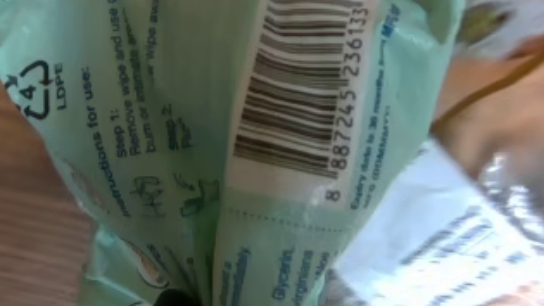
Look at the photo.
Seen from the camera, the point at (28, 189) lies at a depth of 15.5 centimeters.
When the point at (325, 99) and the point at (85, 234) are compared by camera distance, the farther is the point at (85, 234).
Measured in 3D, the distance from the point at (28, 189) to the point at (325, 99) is 11.1 centimeters.
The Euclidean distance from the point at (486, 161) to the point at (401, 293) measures 4.3 centimeters.
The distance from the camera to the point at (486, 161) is 15.4 centimeters.
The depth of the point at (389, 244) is 15.6 centimeters.
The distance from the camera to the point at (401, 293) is 16.1 centimeters.
